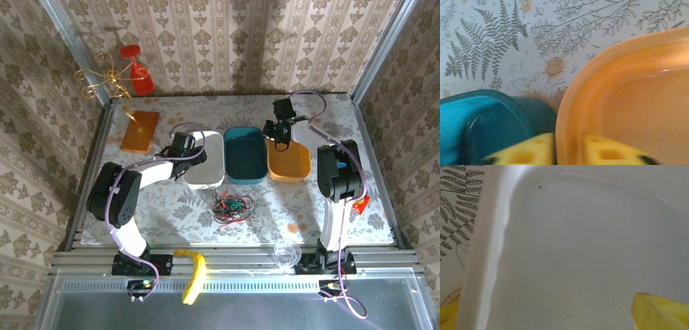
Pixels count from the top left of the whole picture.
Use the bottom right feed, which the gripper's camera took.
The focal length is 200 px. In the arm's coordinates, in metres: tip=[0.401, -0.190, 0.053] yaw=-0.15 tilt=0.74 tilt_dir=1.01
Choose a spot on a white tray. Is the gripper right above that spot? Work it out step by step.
White tray: pixel (595, 237)
Where the gripper would land: (541, 297)
Gap right in the picture ~ 0.040 m
Gap up in the picture ~ 0.040 m
Picture right, in the arm's axes = (cos(yaw), sin(yaw)) = (cos(-0.15), sin(-0.15)) = (0.989, -0.149)
Picture up, in the arm's axes = (-sin(yaw), cos(yaw)) = (0.149, 0.989)
Move = gap right * picture right + gap up * picture up = 0.040 * (0.989, -0.149) + 0.040 * (0.149, 0.989) = (0.046, 0.034) m
Target = tip + move = (0.401, -0.190) + (0.046, 0.034) = (0.447, -0.156) m
Distance to move = sqrt(0.046**2 + 0.034**2) = 0.057 m
Lined up (within 0.02 m)? 0.057 >= 0.02, so no
